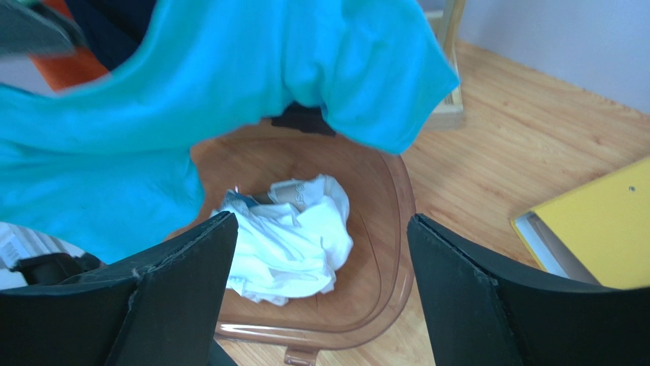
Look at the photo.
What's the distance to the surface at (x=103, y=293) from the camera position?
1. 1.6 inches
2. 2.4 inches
2

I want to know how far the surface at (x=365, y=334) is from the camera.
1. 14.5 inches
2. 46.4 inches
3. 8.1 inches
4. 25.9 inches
1

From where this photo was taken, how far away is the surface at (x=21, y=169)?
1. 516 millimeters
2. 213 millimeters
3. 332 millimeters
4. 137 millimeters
2

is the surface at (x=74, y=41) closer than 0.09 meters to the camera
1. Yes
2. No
2

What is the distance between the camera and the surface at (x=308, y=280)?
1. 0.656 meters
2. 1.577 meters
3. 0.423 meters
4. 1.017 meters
3

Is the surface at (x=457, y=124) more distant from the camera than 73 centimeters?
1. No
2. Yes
1

